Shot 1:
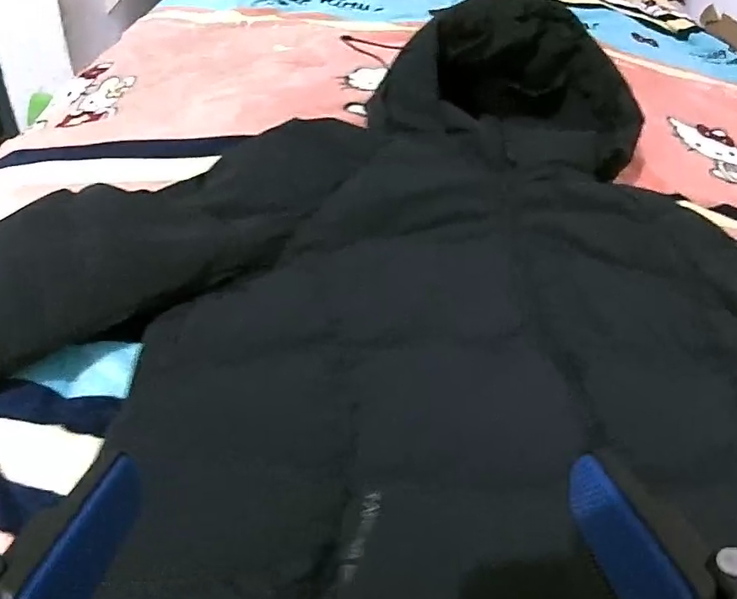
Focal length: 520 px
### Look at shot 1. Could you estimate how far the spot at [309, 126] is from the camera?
Approx. 43.3cm.

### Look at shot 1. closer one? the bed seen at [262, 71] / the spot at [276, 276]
The spot at [276, 276].

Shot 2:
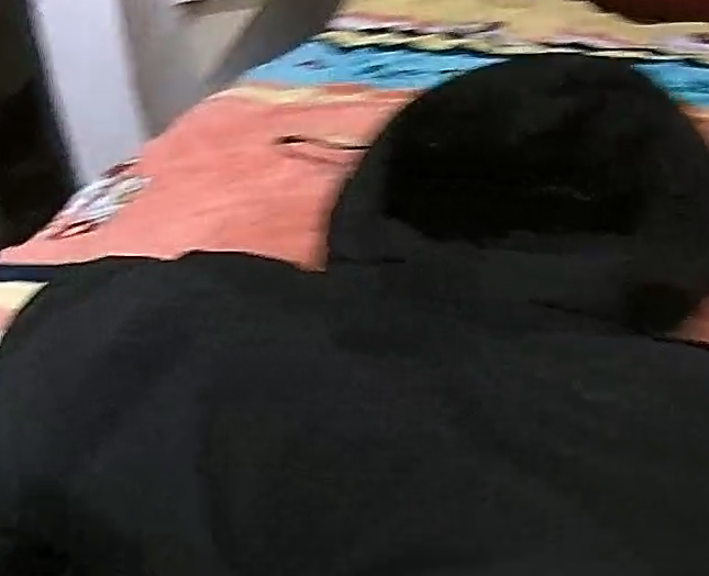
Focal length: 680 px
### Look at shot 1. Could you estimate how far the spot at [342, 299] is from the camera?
Approx. 33.5cm.

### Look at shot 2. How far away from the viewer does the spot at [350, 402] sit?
Approx. 22.3cm.

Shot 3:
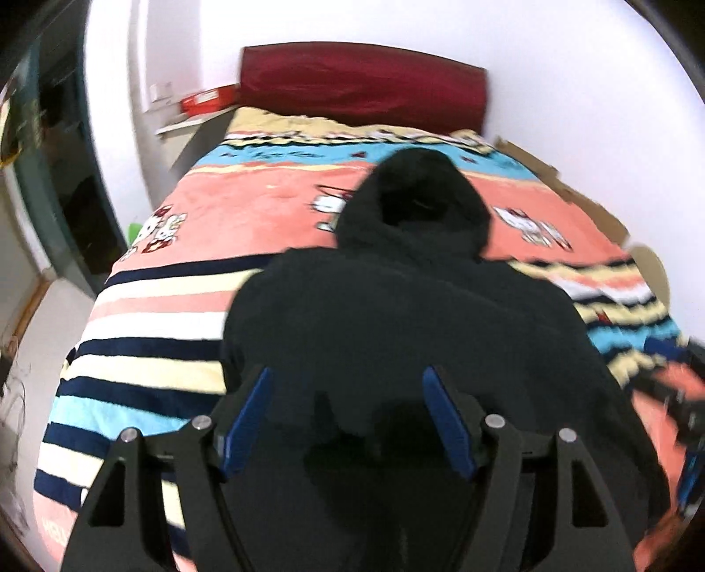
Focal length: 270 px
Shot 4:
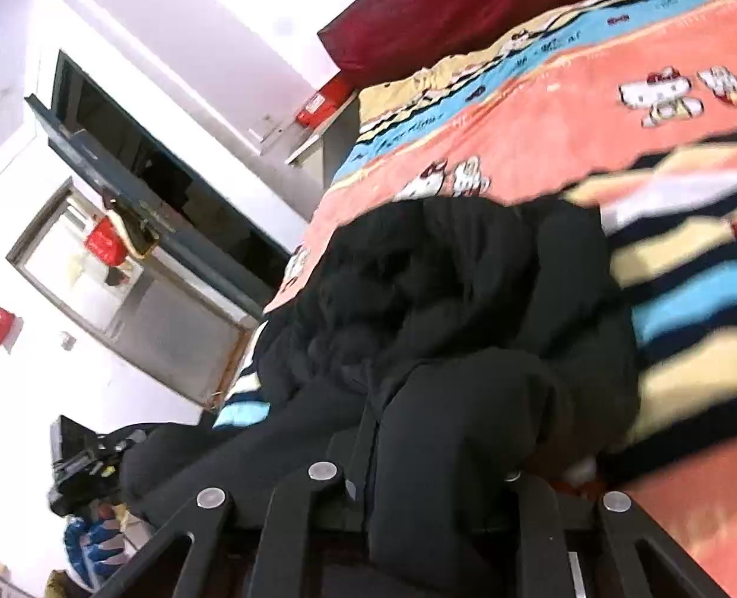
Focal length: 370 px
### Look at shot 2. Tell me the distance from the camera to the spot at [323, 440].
Approx. 21.6cm.

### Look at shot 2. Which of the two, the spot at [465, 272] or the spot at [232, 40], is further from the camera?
The spot at [232, 40].

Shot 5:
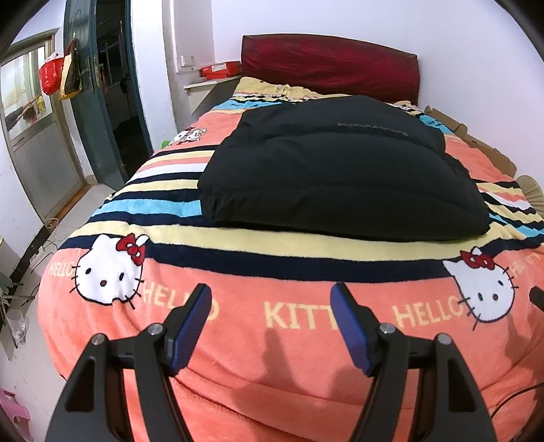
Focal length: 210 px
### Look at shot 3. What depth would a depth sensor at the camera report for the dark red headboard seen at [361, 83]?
Approx. 109.6cm.

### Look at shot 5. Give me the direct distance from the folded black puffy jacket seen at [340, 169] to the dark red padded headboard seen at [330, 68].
Approx. 153.1cm.

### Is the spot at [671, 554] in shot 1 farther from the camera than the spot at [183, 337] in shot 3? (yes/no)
No.

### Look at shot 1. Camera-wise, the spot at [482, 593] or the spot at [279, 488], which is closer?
The spot at [482, 593].

